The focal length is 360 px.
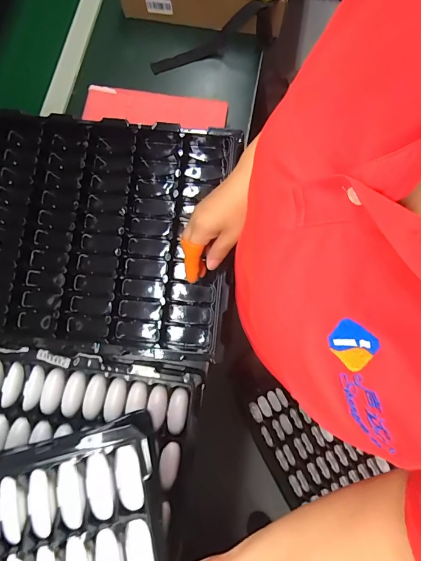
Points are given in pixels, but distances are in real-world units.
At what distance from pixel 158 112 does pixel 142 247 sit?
0.944 feet

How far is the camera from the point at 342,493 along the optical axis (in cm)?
37.1

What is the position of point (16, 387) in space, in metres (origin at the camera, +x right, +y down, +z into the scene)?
(-0.281, 0.147, 0.550)

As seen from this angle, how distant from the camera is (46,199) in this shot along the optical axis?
549 mm

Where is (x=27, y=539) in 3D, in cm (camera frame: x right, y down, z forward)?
(-18.4, 25.5, 40.3)

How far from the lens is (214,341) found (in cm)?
49.5

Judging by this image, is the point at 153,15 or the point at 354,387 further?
the point at 153,15

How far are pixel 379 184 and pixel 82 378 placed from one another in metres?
0.50

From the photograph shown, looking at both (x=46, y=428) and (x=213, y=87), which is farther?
(x=213, y=87)

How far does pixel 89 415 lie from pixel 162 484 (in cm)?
14.0

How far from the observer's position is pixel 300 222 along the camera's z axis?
8.89 inches

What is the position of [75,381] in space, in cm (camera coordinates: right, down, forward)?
(-19.8, 14.1, 55.3)

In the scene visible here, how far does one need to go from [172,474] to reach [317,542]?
23.2 cm

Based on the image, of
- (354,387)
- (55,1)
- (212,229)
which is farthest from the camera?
(55,1)

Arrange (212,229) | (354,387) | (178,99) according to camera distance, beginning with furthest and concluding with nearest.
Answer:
(178,99) → (212,229) → (354,387)

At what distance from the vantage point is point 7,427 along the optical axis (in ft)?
1.77

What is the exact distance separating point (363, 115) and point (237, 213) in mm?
216

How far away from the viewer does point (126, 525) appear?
0.41 meters

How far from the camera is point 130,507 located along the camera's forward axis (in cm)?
41.7

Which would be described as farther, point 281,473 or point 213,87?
point 281,473

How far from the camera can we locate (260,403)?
1134 mm

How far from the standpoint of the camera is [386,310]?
0.18m

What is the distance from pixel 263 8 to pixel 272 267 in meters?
0.60
